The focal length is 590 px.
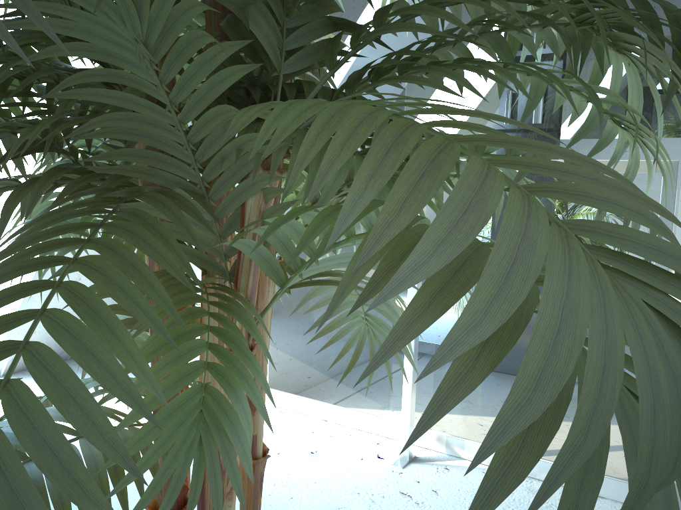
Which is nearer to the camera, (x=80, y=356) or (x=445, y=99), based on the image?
(x=80, y=356)

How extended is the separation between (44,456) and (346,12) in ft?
5.82

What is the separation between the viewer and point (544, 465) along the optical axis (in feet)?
5.26

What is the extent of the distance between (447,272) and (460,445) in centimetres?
162

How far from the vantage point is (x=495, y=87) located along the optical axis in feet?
5.28

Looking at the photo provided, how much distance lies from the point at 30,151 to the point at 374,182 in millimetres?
437

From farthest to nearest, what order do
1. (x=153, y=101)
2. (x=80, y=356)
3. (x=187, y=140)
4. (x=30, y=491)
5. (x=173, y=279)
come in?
(x=153, y=101) > (x=173, y=279) > (x=187, y=140) > (x=80, y=356) > (x=30, y=491)

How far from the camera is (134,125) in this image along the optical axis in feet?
1.46

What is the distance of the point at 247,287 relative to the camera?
52 centimetres

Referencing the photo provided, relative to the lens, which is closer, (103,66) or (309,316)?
(103,66)

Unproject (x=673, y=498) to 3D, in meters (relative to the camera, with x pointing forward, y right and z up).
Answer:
(0.20, 0.11, -0.08)

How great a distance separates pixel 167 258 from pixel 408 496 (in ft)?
4.25

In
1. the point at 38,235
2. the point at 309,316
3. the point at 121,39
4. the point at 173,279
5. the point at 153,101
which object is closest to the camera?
the point at 121,39

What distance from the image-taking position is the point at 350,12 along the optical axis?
1.83 m

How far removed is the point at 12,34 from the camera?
0.51 meters

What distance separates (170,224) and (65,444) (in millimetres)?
251

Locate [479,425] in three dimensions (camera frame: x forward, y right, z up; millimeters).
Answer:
(1699, 399, -491)

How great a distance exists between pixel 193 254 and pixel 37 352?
206 millimetres

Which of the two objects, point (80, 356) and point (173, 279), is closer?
point (80, 356)

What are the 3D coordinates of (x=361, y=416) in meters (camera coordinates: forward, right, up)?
(1.90, 0.07, -0.52)

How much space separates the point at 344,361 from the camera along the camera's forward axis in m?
1.93

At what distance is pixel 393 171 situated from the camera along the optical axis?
226mm

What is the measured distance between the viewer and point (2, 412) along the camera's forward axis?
194 cm
